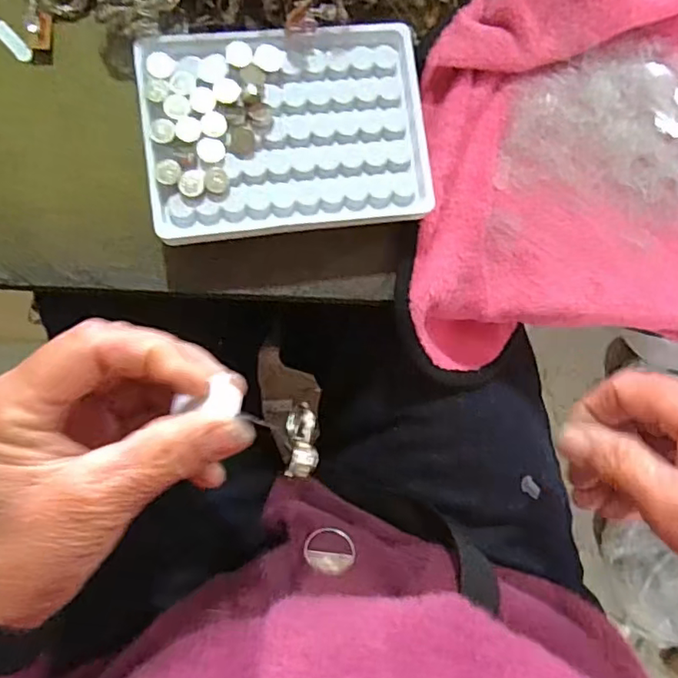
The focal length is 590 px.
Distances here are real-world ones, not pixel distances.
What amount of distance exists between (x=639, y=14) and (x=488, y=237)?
137 mm

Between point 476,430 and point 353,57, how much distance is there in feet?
0.70

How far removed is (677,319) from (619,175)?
0.277 ft

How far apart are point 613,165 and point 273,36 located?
18.9 cm

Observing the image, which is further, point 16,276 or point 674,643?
point 674,643

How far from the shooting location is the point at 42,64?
0.966 feet

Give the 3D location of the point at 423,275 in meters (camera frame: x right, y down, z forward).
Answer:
(0.042, -0.032, 0.296)

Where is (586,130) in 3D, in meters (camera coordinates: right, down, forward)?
(0.132, -0.112, 0.317)

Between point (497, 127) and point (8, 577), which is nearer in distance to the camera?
point (8, 577)

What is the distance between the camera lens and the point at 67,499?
206 mm

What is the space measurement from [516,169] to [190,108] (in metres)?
0.17

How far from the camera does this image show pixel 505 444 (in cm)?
35.9

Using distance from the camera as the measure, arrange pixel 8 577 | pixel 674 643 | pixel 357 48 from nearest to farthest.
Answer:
pixel 8 577
pixel 357 48
pixel 674 643

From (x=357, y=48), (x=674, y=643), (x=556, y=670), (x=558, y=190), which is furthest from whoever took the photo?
(x=674, y=643)

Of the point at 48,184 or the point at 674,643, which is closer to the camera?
the point at 48,184

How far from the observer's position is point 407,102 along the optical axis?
28.6 centimetres

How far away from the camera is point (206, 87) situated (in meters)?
0.27

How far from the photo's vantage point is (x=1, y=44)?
290 mm

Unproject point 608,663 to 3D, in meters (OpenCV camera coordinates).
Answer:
(0.150, 0.181, 0.330)

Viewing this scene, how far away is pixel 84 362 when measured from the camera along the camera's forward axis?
0.21 metres

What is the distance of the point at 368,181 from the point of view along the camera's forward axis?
0.929ft

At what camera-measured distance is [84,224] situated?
0.29 metres

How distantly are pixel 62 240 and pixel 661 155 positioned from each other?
0.31 meters
